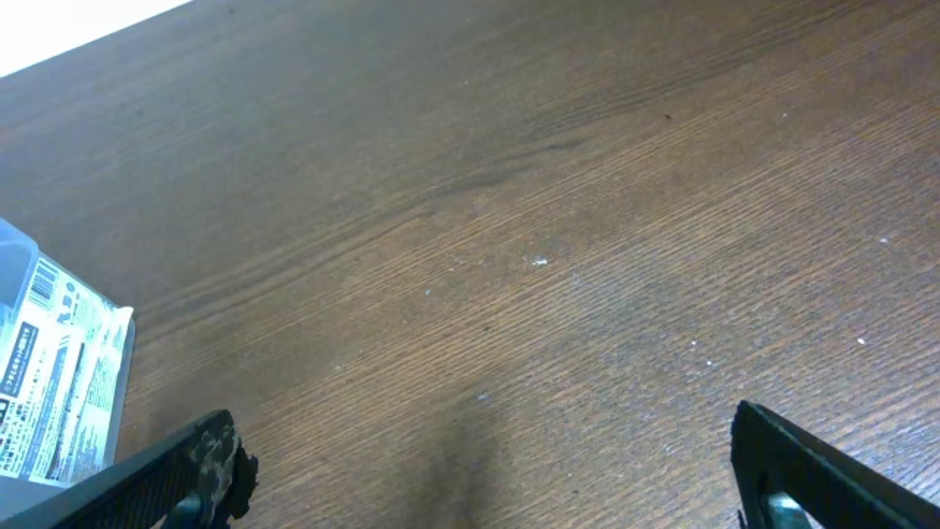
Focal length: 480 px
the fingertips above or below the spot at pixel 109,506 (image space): Above.
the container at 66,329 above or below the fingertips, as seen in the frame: Above.
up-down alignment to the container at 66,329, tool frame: Down: 4.0 cm.
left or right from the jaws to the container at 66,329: Left.
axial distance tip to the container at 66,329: 10.0 cm.
